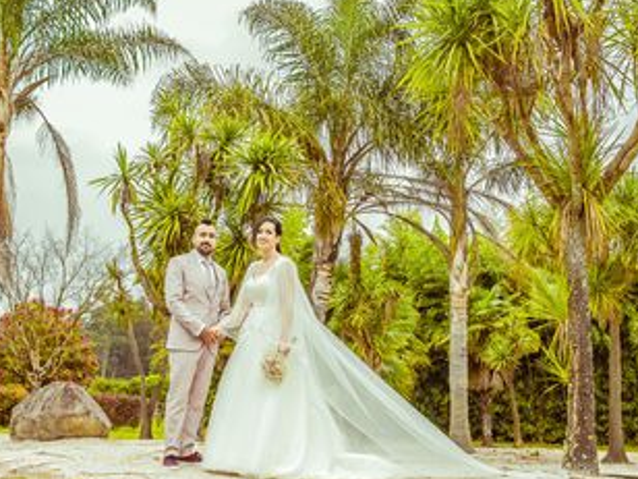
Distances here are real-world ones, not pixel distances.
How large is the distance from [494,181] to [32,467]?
11.6 meters

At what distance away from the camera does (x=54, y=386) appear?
15.4 m

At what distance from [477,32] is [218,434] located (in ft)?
19.3

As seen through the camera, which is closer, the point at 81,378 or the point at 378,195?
the point at 378,195

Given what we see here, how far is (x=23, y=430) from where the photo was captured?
47.3 ft

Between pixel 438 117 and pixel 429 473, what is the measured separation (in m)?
5.53

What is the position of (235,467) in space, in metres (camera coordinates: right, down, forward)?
(-0.80, 2.17, 8.93)

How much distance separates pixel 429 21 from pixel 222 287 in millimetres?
4344

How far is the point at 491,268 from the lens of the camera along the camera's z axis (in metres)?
23.9

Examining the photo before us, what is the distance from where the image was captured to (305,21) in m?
17.6

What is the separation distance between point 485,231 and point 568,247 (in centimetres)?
713

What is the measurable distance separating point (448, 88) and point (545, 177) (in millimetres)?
1713

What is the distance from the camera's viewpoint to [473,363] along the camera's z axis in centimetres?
2266

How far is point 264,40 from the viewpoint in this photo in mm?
17942

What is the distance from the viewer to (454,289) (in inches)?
702

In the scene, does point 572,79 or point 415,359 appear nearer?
point 572,79

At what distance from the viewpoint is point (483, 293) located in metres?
22.6

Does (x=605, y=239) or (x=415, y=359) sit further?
(x=415, y=359)

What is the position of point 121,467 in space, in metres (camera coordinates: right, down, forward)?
(-2.00, 2.29, 9.38)

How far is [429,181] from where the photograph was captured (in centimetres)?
1784

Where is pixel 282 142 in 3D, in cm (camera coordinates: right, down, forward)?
(-58, -154, 1463)

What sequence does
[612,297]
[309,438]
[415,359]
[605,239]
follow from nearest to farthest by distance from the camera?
[309,438], [605,239], [612,297], [415,359]

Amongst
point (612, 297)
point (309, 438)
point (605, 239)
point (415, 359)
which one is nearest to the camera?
point (309, 438)
